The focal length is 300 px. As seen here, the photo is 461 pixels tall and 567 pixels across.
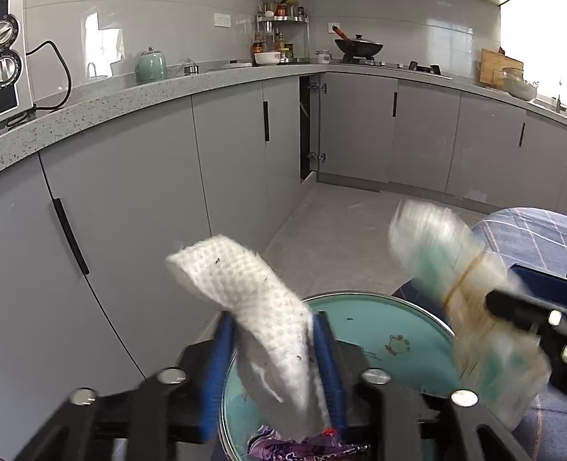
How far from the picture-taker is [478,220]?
159.5 cm

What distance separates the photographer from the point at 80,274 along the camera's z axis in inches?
17.22

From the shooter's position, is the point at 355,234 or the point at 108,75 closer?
the point at 108,75

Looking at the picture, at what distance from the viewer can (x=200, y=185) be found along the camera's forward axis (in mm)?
749

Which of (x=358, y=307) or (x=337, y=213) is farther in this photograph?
(x=337, y=213)

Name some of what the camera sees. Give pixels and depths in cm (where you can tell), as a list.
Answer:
- round teal trash bin [393,345]: 30.1 cm
- bag [456,287]
- white paper towel [241,287]: 11.5 cm

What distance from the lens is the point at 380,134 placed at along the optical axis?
5.507 feet

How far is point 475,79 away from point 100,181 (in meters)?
2.369

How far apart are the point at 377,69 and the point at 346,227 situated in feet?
3.038

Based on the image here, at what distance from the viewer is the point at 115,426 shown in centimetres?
5.8

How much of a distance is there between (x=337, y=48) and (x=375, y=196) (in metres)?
1.181

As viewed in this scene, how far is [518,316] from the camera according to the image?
0.380ft

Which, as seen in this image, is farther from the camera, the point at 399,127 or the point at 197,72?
the point at 399,127

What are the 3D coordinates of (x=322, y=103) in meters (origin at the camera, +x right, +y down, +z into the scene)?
(0.238, -0.772, 1.704)

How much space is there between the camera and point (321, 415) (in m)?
0.098

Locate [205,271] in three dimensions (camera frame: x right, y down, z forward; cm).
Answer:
(-3.0, 1.6, 11.4)

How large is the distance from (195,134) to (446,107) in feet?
4.786

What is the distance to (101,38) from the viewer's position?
824 millimetres
